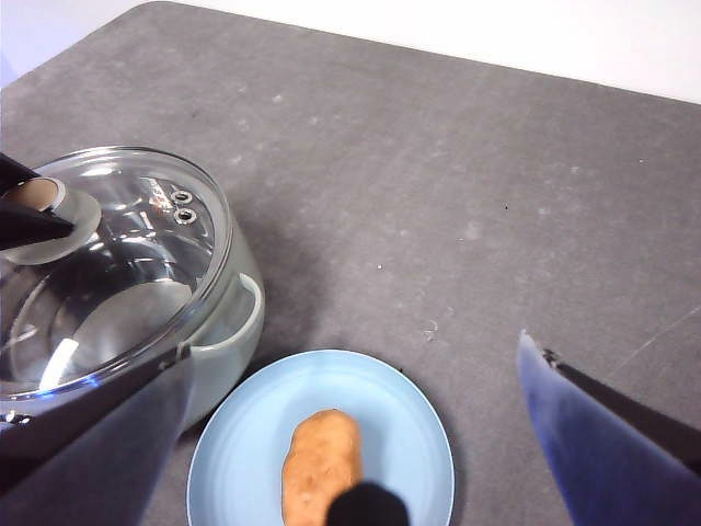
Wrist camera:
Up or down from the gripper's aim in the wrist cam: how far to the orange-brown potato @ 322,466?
down: 7.2 inches
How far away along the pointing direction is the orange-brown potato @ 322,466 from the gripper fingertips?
6.0 inches
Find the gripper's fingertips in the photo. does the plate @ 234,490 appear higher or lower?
lower
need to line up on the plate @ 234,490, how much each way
left: 3.8 inches, down: 9.1 inches
